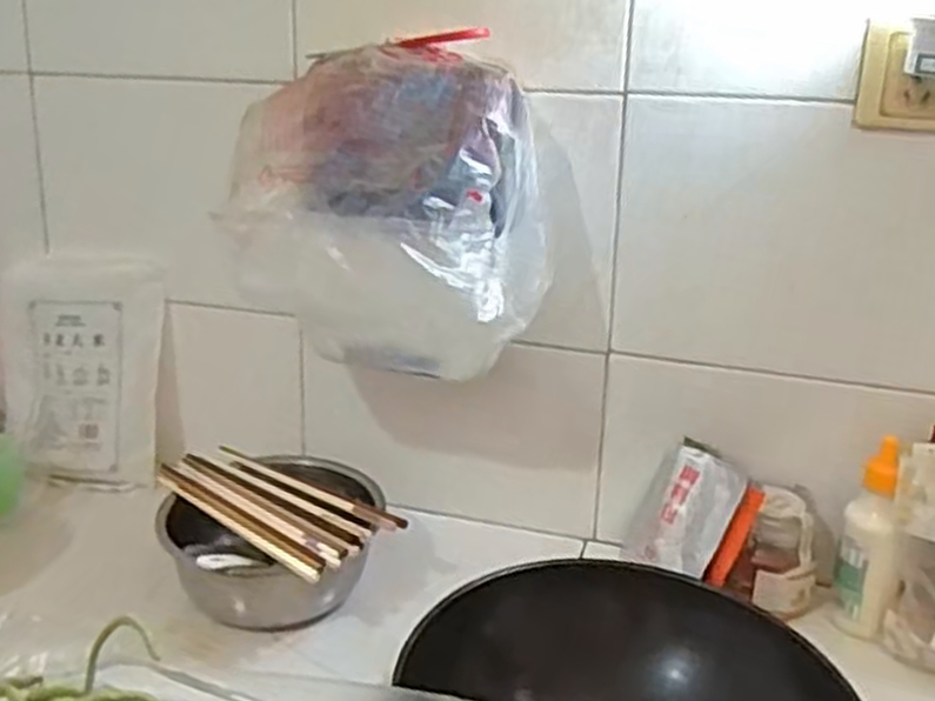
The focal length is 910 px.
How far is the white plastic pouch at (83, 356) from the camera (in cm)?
105.3
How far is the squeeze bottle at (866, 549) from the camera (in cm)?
78.3
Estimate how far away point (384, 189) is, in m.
0.70
